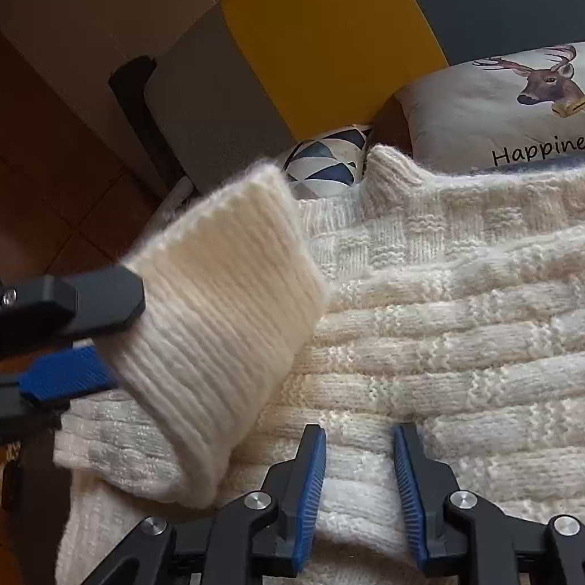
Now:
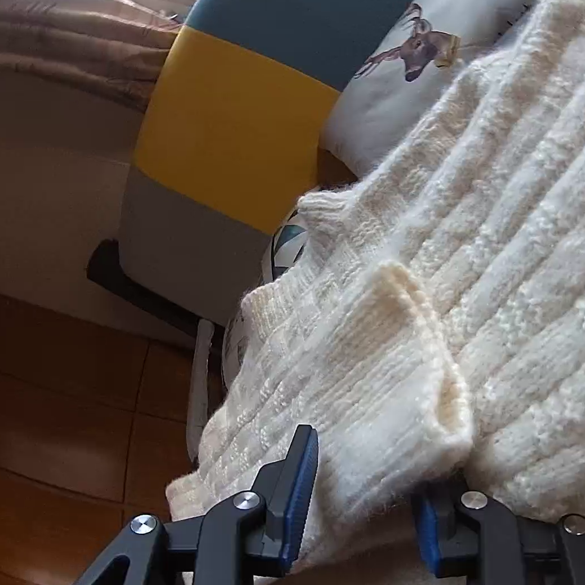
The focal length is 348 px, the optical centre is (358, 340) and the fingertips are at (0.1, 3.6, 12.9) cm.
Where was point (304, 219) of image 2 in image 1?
[366, 161]
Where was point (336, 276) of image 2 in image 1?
[371, 242]
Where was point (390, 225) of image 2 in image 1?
[455, 236]
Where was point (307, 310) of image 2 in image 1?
[322, 253]
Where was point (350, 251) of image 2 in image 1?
[401, 230]
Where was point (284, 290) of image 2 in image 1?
[304, 215]
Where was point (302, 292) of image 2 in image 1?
[324, 231]
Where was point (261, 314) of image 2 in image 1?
[267, 218]
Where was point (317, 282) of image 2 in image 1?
[346, 232]
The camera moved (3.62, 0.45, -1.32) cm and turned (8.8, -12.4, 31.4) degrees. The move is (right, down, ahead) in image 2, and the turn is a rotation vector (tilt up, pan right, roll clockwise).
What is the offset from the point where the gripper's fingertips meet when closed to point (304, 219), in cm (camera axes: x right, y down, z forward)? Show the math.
Same point in image 1: (366, 161)
Lens distortion: noticeable, but triangulation still works here
With the camera's turn undone = (366, 161) rotated by (-8.8, 12.4, -31.4) degrees = (360, 223)
Parallax in x = 360 - 304 = 56 px
Pixels from centre = 360 - 358 = 2 px
Depth = (focal length * move right - pixels from centre * move ahead) / parallax = (348 * 3.62 - 2 * (-1.32)) / 56 = (1259.76 - (-2.64)) / 56 = 1262.4 / 56 = 22.5 cm
Right of the camera ~ -3.7 cm
Down from the camera ~ -8.3 cm
Offset = (right, down, depth) - fingertips = (-3.7, -8.3, 22.5) - (0.1, 3.6, 12.9) = (-3.8, -11.9, 9.6) cm
Between the fingers? no
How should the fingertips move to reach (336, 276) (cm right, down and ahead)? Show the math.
Same point in image 1: (371, 242)
Lens distortion: small
With the camera's turn undone = (371, 242) rotated by (-8.8, 12.4, -31.4) degrees = (404, 282)
Parallax in x = 404 - 336 = 68 px
Pixels from centre = 404 - 358 = 46 px
Depth = (focal length * move right - pixels from centre * move ahead) / parallax = (348 * 3.62 - 46 * (-1.32)) / 68 = (1259.76 - (-60.72)) / 68 = 1320.48 / 68 = 19.4 cm
Right of the camera = (x - centre x) * depth / focal length = (336 - 358) * 19.4 / 348 = -1.2 cm
Down from the camera = (y - centre y) * depth / focal length = (276 - 340) * 19.4 / 348 = -3.6 cm
Offset = (right, down, depth) - fingertips = (-1.2, -3.6, 19.4) - (0.1, 3.6, 12.9) = (-1.3, -7.2, 6.5) cm
Between the fingers? no
